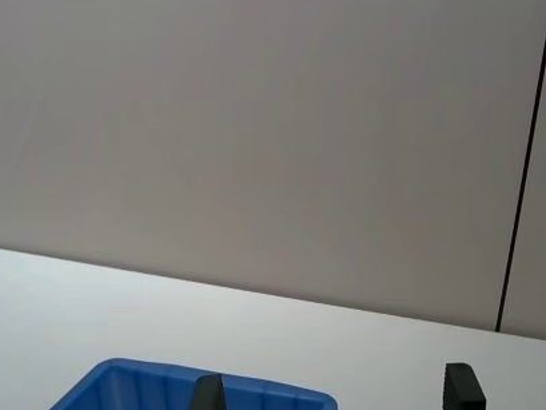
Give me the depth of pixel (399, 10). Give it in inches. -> 19.4 inches.
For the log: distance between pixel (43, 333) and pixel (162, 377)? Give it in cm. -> 24.7 centimetres.
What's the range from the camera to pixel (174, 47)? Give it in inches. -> 23.4 inches.
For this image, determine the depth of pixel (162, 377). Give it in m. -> 0.374 metres.
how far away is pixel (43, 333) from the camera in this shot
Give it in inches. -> 22.1 inches.
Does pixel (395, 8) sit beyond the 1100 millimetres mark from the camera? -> No.
